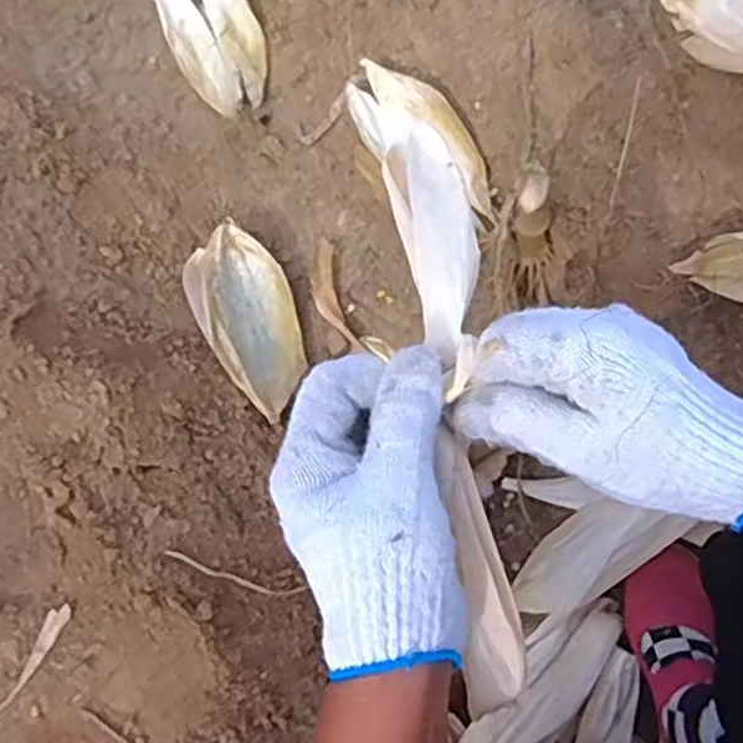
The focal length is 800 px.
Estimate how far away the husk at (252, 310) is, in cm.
84.4
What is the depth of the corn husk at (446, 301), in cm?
37.2
